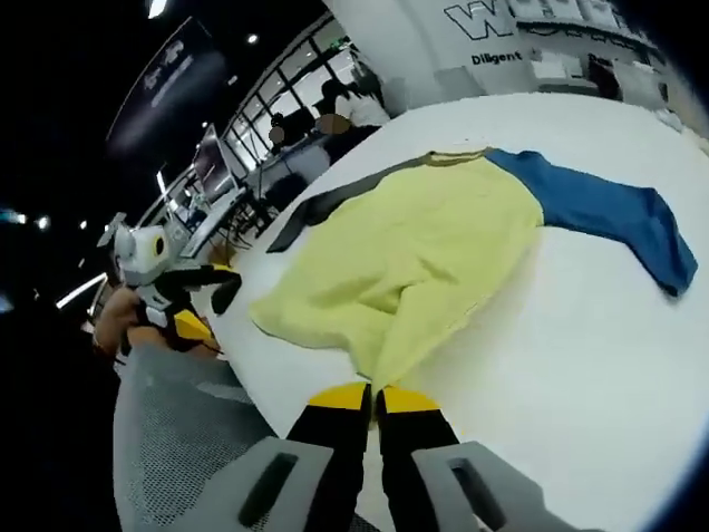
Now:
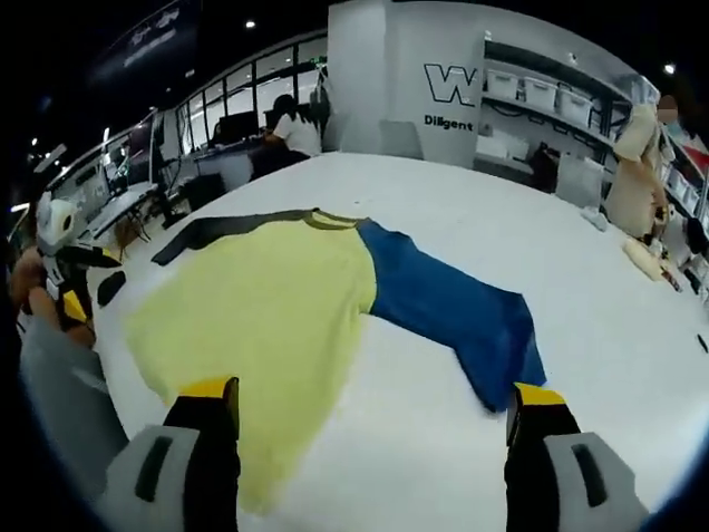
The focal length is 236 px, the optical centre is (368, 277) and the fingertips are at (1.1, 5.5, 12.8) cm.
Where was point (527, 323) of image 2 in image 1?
[668, 213]
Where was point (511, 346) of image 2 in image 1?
[666, 232]
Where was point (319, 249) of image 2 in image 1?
[455, 181]
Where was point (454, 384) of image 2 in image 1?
[636, 273]
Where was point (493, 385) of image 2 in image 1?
[665, 270]
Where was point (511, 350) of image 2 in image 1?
[667, 236]
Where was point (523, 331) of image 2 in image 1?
[668, 219]
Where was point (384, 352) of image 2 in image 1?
[573, 257]
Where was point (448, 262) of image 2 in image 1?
[581, 170]
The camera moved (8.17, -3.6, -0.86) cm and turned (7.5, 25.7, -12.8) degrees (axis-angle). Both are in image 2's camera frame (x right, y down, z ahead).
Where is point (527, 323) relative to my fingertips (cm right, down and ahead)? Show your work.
Same point in image 1: (668, 213)
Lens distortion: too large to triangulate
Depth ≈ 22.0 cm
Right of the camera ≈ 18.2 cm
Down from the camera ≈ 5.3 cm
Offset = (right, down, depth) − fingertips = (18.2, 5.3, 22.0) − (1.1, 5.5, 12.8) = (17.1, -0.2, 9.2) cm
Is that point where the fingertips would close? no
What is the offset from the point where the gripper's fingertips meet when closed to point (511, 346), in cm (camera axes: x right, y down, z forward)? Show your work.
Same point in image 1: (666, 232)
Lens distortion: too large to triangulate
Depth ≈ 20.9 cm
Right of the camera ≈ 15.2 cm
Down from the camera ≈ 7.3 cm
Offset = (right, down, depth) − fingertips = (15.2, 7.3, 20.9) − (1.1, 5.5, 12.8) = (14.1, 1.8, 8.1) cm
Is that point where the fingertips would close? no
